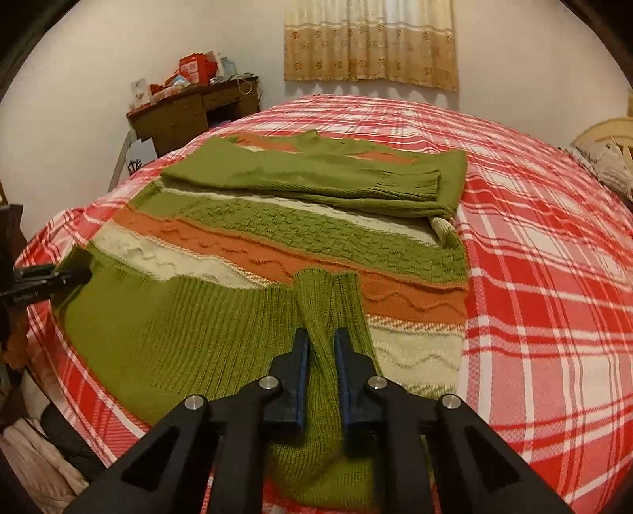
Say which is nearer to the lens: pixel (x=295, y=375) or pixel (x=235, y=256).

I'd say pixel (x=295, y=375).

Camera-to-pixel (x=123, y=248) range?

Somewhere near 8.0 inches.

Please report the distance between the lens and pixel (x=160, y=346).

About 4.7 inches.

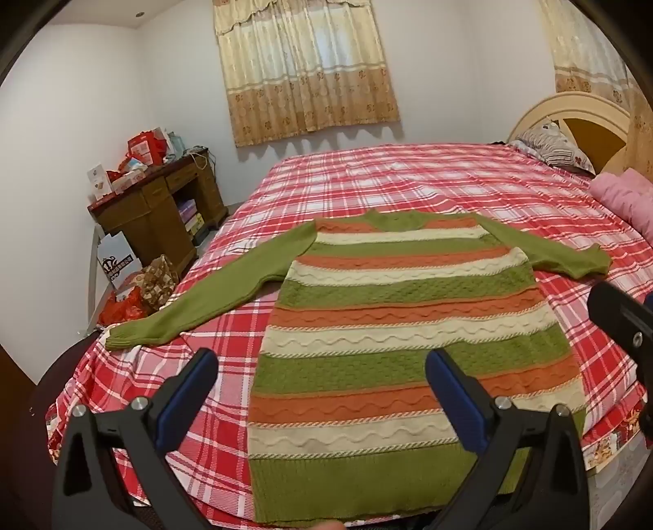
Say which is nearer to the lens: pixel (x=471, y=390) or pixel (x=508, y=244).

I'd say pixel (x=471, y=390).

Camera-to-pixel (x=506, y=345) range?

Somewhere near 9.2 inches.

Please report the distance between the lens and pixel (x=260, y=197).

About 32.8 inches.

